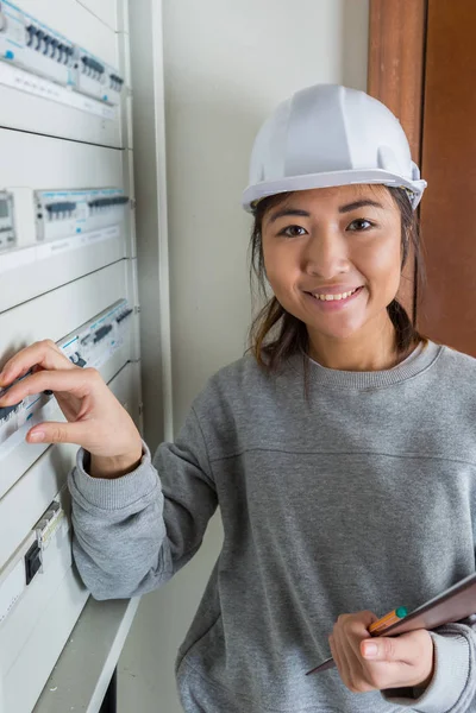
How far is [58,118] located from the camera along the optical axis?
0.89 m

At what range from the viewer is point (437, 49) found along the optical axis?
3.86 feet

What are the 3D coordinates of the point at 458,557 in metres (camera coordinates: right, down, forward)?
(0.28, 0.26, 0.96)

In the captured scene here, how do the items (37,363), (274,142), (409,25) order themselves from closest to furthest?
(37,363)
(274,142)
(409,25)

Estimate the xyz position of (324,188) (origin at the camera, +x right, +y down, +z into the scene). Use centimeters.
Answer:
(11, -21, 93)

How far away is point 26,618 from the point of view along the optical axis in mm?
821

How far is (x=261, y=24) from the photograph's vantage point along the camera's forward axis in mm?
1207

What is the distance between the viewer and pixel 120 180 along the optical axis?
1.19 m

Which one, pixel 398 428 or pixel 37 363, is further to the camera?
pixel 398 428

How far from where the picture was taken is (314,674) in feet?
3.33

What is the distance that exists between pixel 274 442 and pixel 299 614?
0.24 metres

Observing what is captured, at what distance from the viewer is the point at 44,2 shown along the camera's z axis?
2.72 ft

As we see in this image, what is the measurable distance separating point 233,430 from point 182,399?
0.92 feet

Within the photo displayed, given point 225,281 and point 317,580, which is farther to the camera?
point 225,281

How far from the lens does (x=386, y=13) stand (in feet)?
3.75

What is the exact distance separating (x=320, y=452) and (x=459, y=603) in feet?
1.06

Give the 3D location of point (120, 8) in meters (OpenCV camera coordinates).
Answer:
(-0.18, -0.54, 1.16)

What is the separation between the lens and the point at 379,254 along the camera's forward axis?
0.93 metres

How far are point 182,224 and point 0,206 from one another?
23.8 inches

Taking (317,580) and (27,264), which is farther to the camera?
(317,580)

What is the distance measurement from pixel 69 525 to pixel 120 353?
322 mm

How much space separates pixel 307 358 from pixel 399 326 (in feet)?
0.47

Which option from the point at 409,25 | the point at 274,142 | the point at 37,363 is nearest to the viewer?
the point at 37,363
